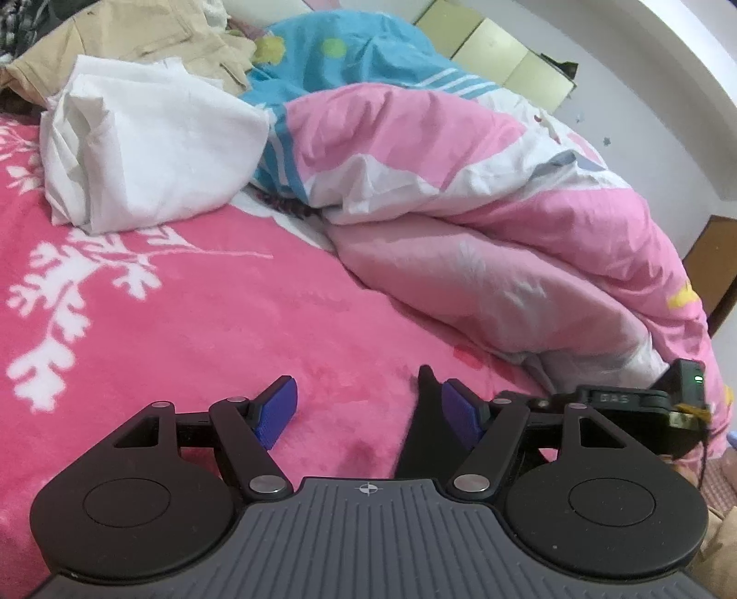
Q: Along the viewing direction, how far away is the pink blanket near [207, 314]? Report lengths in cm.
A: 17.6 cm
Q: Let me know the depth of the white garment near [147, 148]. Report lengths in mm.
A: 178 mm
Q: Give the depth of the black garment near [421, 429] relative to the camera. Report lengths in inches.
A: 8.1 in
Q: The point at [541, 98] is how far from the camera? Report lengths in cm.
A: 155.2 cm
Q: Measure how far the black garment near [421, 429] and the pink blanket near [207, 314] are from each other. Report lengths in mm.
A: 145 mm
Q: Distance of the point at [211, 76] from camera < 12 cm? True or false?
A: False
